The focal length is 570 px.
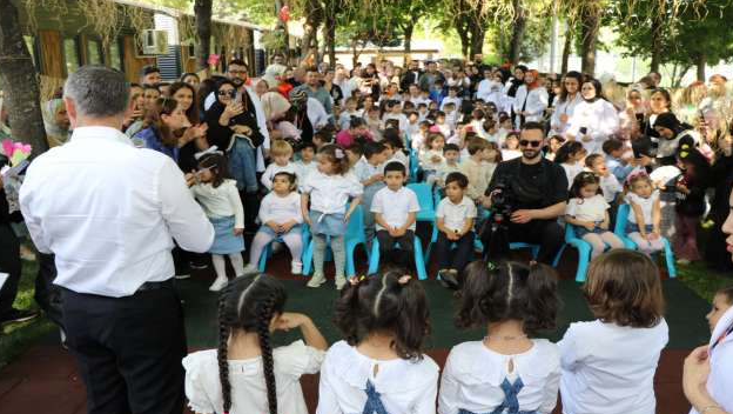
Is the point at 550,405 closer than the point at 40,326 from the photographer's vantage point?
Yes

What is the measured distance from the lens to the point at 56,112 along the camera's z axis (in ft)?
17.0

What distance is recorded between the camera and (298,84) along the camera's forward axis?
8.62m

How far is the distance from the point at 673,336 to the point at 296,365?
2.78 m

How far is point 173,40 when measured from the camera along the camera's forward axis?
1506 cm

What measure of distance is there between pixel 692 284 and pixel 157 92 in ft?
15.2

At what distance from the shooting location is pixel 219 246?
4475 millimetres

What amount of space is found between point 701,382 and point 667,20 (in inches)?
162

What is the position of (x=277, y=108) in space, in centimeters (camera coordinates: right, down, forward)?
(-103, -114, 660)

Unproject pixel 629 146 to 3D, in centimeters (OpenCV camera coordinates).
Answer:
(277, -64, 597)

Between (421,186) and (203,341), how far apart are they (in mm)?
2942

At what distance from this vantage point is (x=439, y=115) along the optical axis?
854 cm

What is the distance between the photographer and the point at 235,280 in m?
2.06

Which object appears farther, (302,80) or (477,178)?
(302,80)

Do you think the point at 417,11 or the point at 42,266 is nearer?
the point at 42,266

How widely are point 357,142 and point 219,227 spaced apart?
2.28m

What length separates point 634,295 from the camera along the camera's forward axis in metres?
2.14

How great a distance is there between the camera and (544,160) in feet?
15.2

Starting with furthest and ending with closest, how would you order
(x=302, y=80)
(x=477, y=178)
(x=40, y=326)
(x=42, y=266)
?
(x=302, y=80), (x=477, y=178), (x=40, y=326), (x=42, y=266)

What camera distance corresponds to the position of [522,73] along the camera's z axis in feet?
35.0

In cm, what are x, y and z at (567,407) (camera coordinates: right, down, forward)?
(82, 82, 232)

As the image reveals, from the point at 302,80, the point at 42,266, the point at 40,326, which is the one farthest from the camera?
the point at 302,80

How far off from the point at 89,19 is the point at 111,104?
10.3 meters
